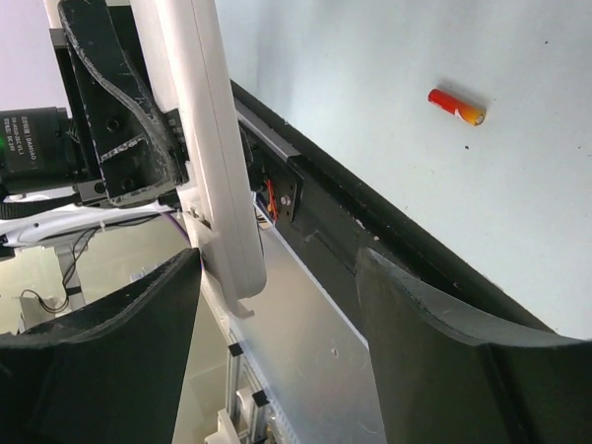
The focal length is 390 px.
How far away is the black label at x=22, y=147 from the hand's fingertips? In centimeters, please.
Around 20.1 cm.
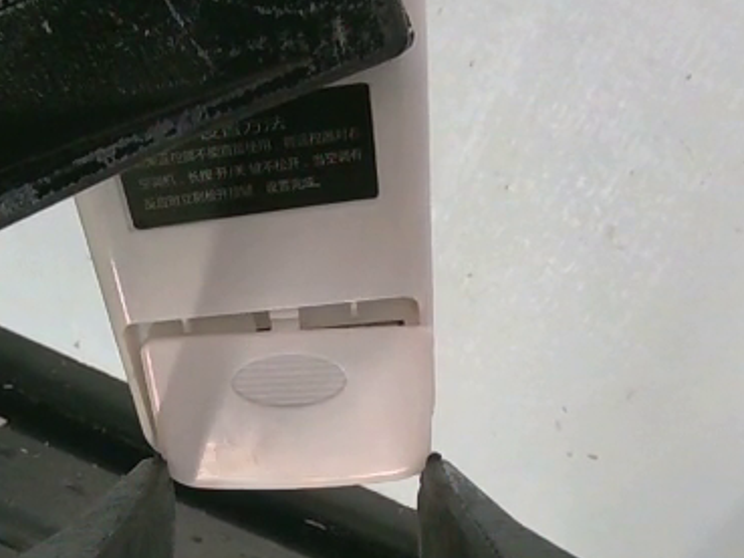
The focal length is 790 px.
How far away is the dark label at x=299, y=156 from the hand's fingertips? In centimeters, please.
Around 6.3 cm.
